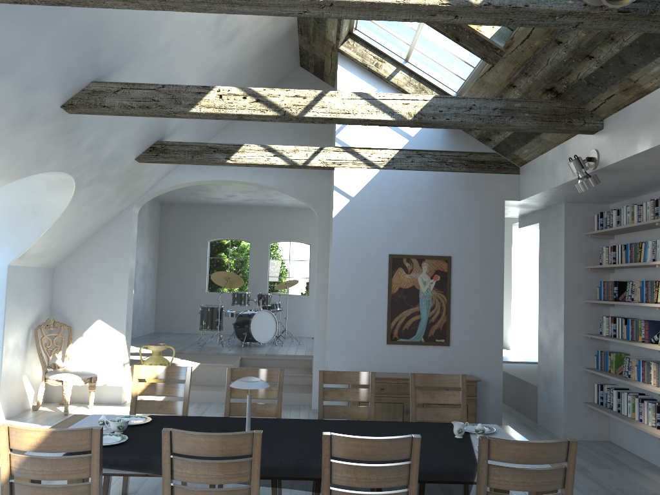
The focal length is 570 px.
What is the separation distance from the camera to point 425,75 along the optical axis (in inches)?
264

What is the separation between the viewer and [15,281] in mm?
6836

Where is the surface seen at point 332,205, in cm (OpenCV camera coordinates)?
(4, -51, 690)

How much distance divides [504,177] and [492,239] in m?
0.76

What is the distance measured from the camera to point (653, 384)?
5532mm

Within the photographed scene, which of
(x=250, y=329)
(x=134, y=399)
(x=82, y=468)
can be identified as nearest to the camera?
(x=82, y=468)

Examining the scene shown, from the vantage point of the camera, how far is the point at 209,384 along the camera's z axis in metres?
8.50

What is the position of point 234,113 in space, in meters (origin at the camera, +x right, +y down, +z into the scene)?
(-0.80, -1.12, 4.77)

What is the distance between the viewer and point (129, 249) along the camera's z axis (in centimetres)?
788

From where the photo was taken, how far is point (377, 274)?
668 cm

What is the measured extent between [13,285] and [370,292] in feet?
13.9

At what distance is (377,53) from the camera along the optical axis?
22.1ft

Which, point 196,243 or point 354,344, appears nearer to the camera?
point 354,344

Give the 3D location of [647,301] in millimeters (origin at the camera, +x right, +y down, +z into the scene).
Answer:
(3141, 533, 5656)

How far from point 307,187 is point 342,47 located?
2.03 m

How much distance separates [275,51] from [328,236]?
252 cm

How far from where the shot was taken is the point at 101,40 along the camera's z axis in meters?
4.39

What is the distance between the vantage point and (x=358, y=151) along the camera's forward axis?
679 cm

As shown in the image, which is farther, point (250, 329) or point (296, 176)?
point (250, 329)

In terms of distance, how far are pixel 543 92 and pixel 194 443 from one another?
4133 millimetres

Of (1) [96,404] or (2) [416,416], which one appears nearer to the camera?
(2) [416,416]

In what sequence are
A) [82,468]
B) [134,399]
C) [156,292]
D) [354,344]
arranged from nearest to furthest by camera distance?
[82,468] < [134,399] < [354,344] < [156,292]

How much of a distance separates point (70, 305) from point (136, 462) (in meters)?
5.39
